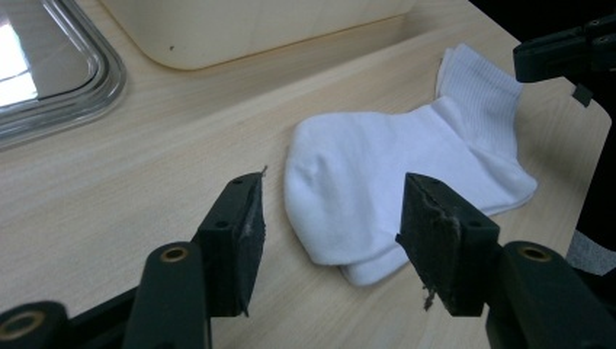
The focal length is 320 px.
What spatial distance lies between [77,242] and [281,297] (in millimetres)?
81

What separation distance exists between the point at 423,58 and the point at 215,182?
0.776ft

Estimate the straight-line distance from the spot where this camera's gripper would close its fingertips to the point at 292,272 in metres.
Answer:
0.048

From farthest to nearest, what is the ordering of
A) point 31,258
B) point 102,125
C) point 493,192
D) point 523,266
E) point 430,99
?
point 430,99 > point 493,192 > point 102,125 > point 31,258 > point 523,266

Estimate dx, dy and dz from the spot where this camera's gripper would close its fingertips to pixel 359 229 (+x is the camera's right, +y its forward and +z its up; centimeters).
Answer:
(1.5, 3.9, -1.9)

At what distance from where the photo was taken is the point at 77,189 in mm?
128

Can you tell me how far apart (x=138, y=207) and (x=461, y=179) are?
0.191m

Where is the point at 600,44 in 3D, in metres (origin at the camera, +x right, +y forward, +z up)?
(0.182, 0.195, 0.081)

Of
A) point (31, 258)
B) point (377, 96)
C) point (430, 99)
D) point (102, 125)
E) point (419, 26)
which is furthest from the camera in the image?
point (419, 26)

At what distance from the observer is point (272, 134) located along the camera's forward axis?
0.589ft

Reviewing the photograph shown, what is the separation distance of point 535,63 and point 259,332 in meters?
0.250

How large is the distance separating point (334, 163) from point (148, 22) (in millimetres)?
116

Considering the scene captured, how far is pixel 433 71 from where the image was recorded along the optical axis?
0.939ft

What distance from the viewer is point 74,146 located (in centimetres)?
13.7

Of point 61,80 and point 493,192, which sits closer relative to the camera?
point 61,80

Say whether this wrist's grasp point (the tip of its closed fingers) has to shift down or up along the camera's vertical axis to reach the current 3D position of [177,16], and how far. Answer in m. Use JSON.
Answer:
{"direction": "up", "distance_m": 0.082}

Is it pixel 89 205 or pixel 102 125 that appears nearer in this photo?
pixel 89 205

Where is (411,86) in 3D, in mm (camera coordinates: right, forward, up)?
(86, 260, 73)

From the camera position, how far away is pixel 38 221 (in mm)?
117

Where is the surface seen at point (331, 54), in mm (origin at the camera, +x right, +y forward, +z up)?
(19, 244, 93)

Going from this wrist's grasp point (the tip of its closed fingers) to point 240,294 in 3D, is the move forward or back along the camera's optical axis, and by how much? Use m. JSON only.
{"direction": "back", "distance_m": 0.039}

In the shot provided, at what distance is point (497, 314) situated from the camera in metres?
0.066

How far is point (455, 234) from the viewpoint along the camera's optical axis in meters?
0.070

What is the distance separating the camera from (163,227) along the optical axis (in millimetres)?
132

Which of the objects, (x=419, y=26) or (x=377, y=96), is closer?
(x=377, y=96)

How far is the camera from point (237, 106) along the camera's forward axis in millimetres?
182
